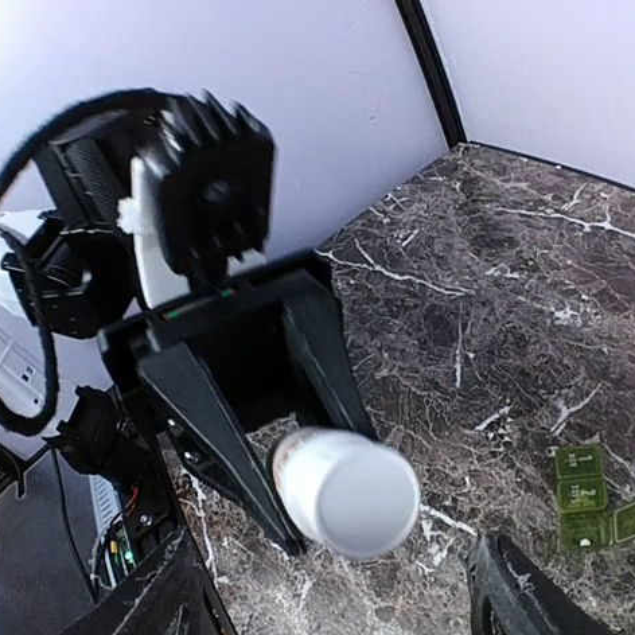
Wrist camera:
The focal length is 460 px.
What left/right and up/down correction puts the round whitish cap dead ahead of the jaws?
=> right by 7 mm, up by 3 mm
Tell me how far into the scene the round whitish cap sits, measured from the camera.
=> 106 mm
